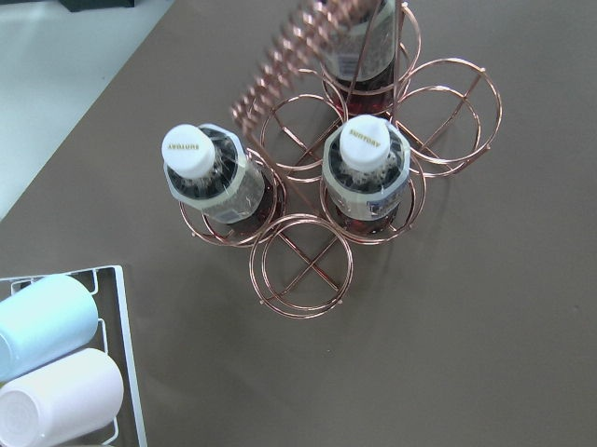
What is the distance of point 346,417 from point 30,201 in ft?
1.453

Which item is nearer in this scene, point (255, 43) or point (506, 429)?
point (506, 429)

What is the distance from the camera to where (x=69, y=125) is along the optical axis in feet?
2.066

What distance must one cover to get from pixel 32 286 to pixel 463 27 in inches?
20.11

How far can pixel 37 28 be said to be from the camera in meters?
0.649

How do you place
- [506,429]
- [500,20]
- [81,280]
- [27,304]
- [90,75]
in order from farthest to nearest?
1. [90,75]
2. [81,280]
3. [500,20]
4. [506,429]
5. [27,304]

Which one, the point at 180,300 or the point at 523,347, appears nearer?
the point at 523,347

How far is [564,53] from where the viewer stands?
456 millimetres

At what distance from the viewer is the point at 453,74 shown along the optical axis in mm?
469

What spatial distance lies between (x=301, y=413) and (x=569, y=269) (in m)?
0.315

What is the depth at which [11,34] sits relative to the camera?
2.145 feet

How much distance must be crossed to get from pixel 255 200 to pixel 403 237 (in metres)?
0.180

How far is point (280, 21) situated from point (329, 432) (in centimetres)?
45.8

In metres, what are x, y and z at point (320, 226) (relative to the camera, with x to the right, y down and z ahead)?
(0.023, 0.001, 0.475)

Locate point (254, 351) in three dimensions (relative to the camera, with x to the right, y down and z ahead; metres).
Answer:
(-0.049, 0.137, 0.474)

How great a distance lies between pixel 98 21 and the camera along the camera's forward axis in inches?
25.06

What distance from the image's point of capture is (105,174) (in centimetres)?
51.0

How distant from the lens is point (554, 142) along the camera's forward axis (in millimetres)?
451

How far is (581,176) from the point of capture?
0.445 m

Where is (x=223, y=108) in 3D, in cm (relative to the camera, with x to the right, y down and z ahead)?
(-8.7, -13.5, 49.8)

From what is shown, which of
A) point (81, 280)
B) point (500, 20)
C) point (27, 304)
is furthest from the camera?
point (81, 280)

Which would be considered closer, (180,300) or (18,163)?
(180,300)

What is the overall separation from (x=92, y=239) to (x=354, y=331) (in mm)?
317
